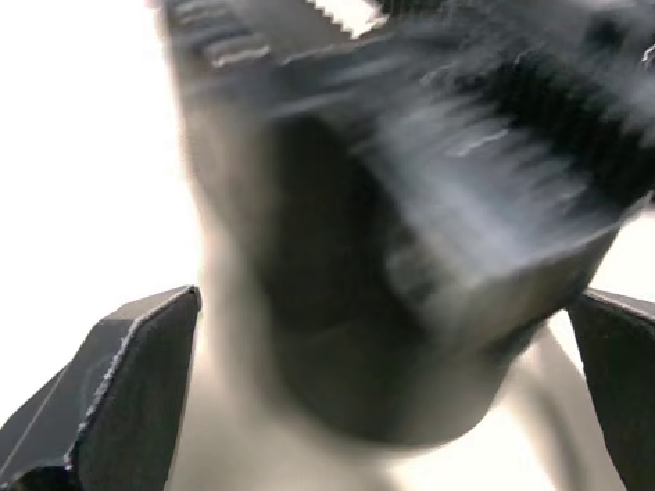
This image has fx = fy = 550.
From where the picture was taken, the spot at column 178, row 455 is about 9.5 centimeters away.
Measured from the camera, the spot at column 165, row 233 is 13.6 centimeters away.
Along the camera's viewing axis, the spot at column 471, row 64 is 7.4 centimeters out.
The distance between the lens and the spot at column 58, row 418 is 6.1 centimeters.
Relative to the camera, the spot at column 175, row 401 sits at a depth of 8.6 centimeters.
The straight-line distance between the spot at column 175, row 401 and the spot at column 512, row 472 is 5.9 centimeters.
